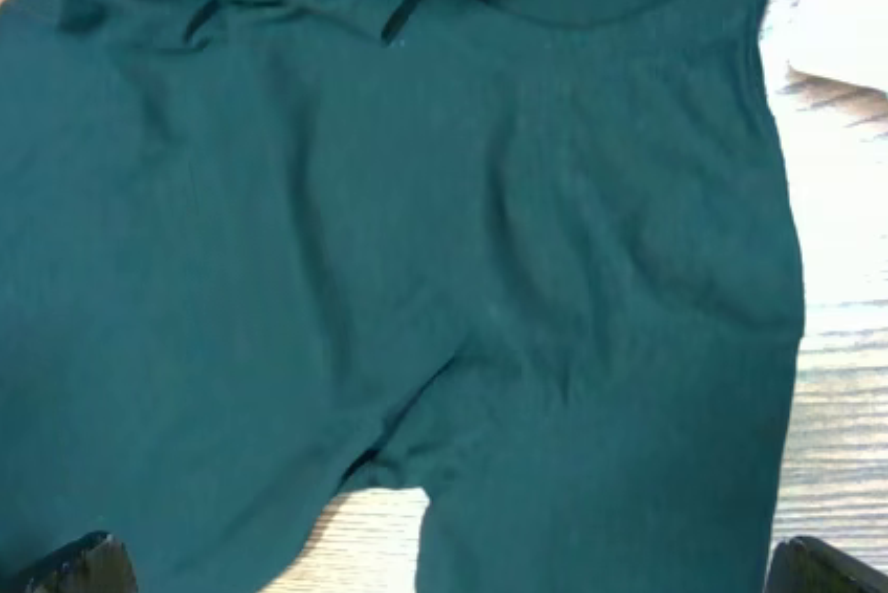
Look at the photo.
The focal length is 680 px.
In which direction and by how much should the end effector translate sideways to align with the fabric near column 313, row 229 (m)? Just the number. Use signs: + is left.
+0.08
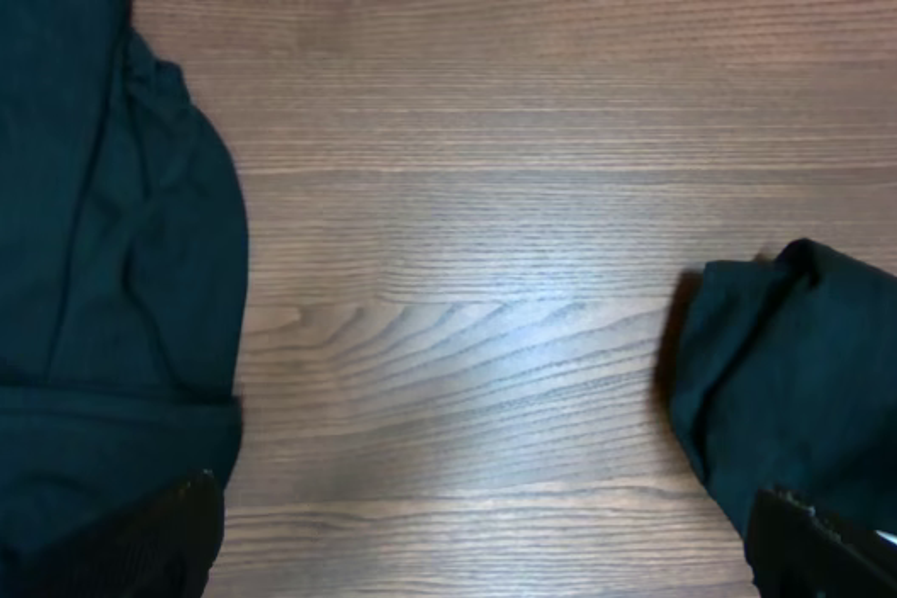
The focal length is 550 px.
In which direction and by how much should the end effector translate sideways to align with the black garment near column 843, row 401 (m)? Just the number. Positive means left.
-0.22
